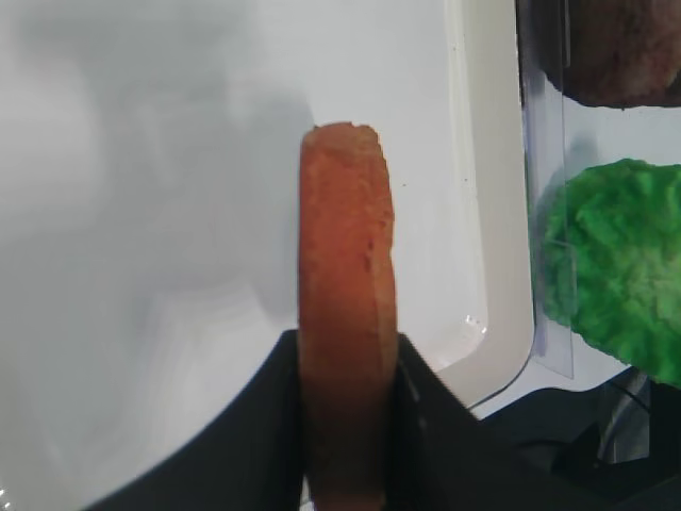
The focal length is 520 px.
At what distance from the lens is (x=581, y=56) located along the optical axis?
21.9 centimetres

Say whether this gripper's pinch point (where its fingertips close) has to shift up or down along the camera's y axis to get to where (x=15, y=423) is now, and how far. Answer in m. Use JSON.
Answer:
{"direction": "down", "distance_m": 0.040}

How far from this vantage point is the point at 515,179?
0.789 ft

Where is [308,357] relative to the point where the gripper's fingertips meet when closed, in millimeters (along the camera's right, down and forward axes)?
(-7, -7, -32)

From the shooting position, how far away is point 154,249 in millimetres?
194

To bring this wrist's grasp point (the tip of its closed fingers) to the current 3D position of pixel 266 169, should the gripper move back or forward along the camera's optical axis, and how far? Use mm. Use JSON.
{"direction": "forward", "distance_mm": 85}

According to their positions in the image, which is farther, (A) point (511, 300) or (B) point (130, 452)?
(A) point (511, 300)

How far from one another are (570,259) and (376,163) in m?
0.206

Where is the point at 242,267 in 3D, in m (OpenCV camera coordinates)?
(-0.040, 0.014, 0.211)

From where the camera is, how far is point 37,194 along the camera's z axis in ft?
0.570

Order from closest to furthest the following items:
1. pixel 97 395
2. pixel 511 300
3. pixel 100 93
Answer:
pixel 100 93
pixel 97 395
pixel 511 300

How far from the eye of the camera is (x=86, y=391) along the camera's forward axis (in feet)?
0.637

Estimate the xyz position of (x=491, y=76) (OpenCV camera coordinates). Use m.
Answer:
(0.066, -0.069, 0.231)

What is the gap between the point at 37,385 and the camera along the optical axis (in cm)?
18.6

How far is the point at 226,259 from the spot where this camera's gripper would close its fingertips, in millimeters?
99

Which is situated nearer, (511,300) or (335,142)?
(335,142)

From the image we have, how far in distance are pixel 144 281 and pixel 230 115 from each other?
0.070 metres

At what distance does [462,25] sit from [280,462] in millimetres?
209

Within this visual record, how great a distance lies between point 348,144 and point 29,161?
0.129 m

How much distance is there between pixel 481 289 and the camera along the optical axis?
272 millimetres

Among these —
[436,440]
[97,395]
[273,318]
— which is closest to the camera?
[436,440]

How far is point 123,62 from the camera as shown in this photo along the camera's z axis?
17.7cm

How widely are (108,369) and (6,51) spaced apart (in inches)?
4.47

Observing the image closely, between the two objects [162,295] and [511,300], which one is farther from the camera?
[511,300]

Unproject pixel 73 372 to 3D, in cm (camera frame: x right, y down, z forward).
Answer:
(-9.7, 5.1, 19.1)

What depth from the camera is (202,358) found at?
0.212 m

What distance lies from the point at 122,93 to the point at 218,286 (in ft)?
0.260
